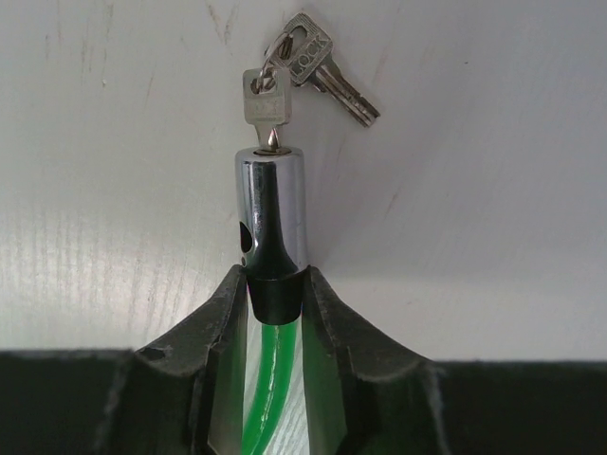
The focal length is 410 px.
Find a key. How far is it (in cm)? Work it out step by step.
Position in the image: (309, 63)
Edge pixels: (297, 45), (373, 121)
Apparent size = sqrt((373 - 297)^2 + (121 - 45)^2) = 107 px
Real size ≈ 3.3 cm
Depth = focal length * real size / apparent size = 410 * 3.3 / 107 = 12.6 cm
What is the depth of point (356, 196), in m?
0.143
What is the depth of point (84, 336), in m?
0.179
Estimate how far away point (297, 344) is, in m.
0.165
